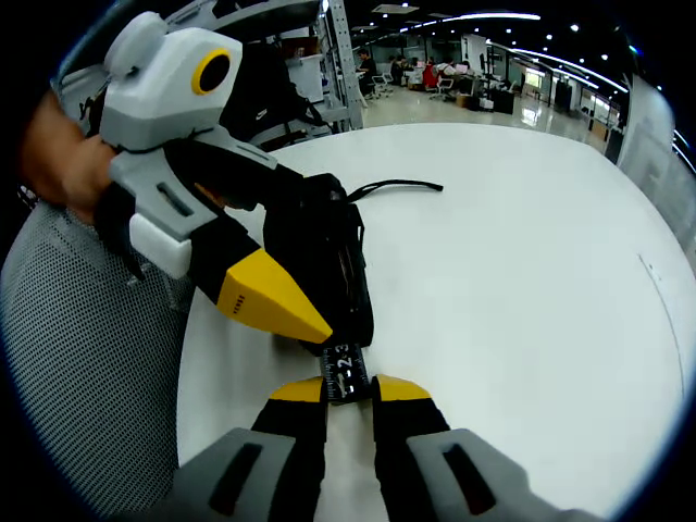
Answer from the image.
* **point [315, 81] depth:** 814 millimetres.
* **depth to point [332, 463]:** 95 millimetres.
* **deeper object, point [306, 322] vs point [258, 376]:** Point [258, 376].
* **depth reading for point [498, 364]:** 117 millimetres.
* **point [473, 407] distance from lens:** 104 millimetres.
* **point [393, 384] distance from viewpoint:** 93 millimetres.
